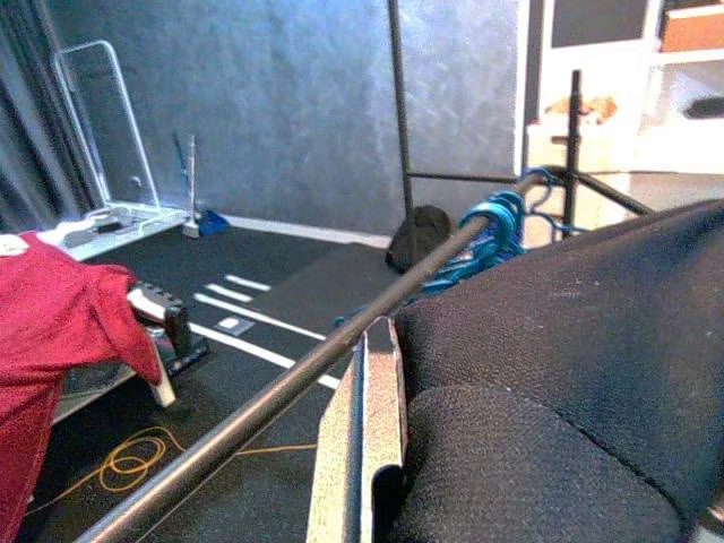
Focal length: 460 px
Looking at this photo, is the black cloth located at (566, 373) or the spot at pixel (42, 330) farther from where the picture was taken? The spot at pixel (42, 330), by depth.
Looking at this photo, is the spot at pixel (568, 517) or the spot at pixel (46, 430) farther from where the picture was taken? The spot at pixel (46, 430), by depth.
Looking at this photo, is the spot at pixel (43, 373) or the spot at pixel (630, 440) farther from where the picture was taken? The spot at pixel (43, 373), by depth.
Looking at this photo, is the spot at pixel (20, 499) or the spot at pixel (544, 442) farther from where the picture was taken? The spot at pixel (20, 499), by depth.
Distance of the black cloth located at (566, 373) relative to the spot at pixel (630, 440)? Best guess: 1.4 centimetres.
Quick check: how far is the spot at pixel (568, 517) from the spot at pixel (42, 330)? About 131.1 centimetres, straight-line.
